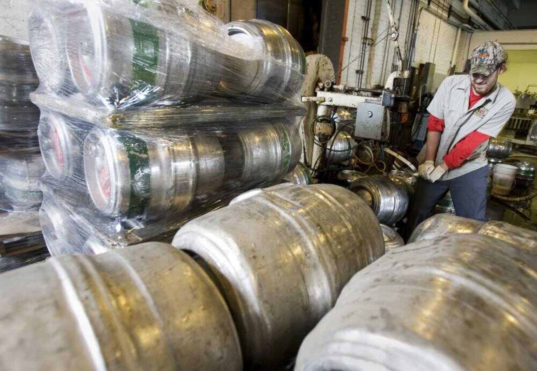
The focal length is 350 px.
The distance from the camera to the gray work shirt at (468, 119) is 1.80 m.
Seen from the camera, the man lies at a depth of 1.84 m.
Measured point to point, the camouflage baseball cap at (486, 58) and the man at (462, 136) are 0.39 m apart.
